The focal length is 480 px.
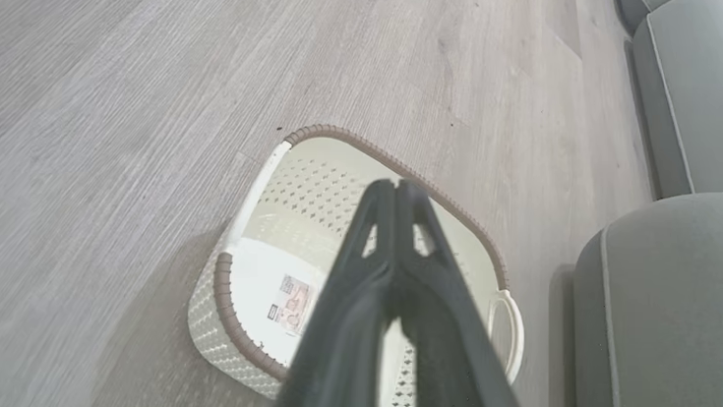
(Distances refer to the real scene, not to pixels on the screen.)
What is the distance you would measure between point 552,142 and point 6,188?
3.170 ft

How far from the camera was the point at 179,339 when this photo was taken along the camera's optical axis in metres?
0.488

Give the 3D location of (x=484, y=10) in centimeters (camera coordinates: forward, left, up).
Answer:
(110.9, -29.9, 47.4)

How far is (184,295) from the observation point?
19.80 inches

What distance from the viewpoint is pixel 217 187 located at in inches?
22.09

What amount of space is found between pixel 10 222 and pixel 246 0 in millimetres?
414

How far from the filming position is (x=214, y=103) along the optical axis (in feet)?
1.952

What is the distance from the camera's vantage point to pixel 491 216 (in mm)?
817

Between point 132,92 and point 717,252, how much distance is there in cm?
75.5

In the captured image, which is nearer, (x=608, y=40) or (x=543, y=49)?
(x=543, y=49)

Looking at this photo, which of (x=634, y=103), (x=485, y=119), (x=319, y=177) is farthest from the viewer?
(x=634, y=103)

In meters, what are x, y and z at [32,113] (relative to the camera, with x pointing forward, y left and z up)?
(0.480, 0.317, 0.088)

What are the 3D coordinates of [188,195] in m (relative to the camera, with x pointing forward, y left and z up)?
(0.540, 0.186, 0.011)

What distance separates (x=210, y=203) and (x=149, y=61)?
185mm

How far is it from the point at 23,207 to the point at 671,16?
1859mm

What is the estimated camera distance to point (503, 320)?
51.7cm

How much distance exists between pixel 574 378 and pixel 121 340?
26.03 inches

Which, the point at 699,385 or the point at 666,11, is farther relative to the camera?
the point at 666,11

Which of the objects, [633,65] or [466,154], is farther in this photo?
[633,65]

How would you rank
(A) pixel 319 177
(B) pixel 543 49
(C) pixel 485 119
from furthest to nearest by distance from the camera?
1. (B) pixel 543 49
2. (C) pixel 485 119
3. (A) pixel 319 177

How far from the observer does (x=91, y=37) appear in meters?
0.537

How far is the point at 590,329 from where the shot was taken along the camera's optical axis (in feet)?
2.384

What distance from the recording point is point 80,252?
46.5cm
